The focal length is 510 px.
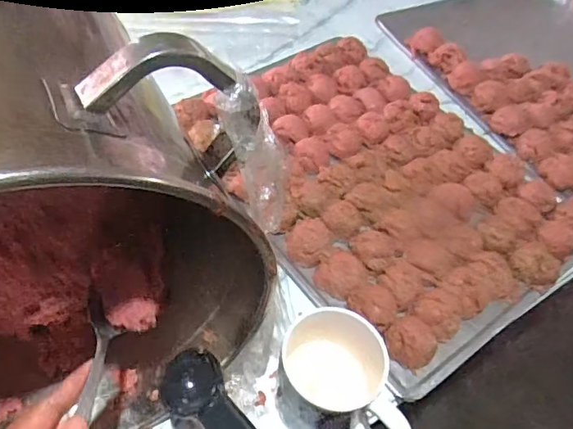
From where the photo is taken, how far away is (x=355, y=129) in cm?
63.5

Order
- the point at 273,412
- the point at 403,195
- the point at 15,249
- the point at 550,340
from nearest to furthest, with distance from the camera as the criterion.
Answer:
1. the point at 15,249
2. the point at 273,412
3. the point at 403,195
4. the point at 550,340

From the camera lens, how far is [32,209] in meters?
0.381

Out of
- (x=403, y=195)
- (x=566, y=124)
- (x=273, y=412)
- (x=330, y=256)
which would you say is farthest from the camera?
(x=566, y=124)

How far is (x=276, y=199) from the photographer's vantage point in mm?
547

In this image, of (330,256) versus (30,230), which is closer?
(30,230)

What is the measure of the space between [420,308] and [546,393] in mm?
1043

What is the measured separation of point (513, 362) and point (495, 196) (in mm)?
921

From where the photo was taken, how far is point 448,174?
593 mm

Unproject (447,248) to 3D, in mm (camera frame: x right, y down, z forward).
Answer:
(169, 36, 550)

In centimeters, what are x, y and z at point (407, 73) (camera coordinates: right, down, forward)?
(17.5, -20.6, 75.6)

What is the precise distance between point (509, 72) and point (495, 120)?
8.6 centimetres

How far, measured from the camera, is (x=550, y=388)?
1.312 meters

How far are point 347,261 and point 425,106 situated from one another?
0.260 metres

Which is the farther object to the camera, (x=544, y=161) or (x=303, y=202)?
(x=544, y=161)

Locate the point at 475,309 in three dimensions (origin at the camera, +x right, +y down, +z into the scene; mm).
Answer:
(183, 93, 509)

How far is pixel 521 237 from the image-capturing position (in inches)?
21.27

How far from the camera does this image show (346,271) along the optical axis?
20.12 inches

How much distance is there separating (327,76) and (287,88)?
6.3 cm

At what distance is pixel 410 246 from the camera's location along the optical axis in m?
0.534

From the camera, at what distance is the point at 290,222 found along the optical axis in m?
0.550

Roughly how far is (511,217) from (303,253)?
22.3 cm
